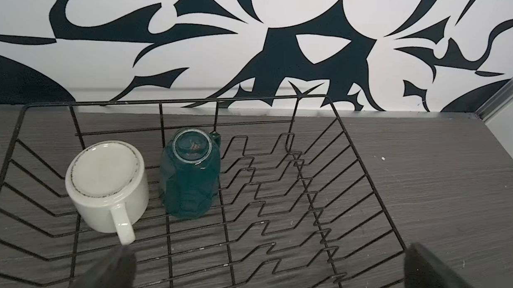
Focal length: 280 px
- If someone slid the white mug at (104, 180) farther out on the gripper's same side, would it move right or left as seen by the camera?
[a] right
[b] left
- [b] left
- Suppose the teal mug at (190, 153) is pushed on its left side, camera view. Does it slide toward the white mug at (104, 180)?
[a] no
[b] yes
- [a] no
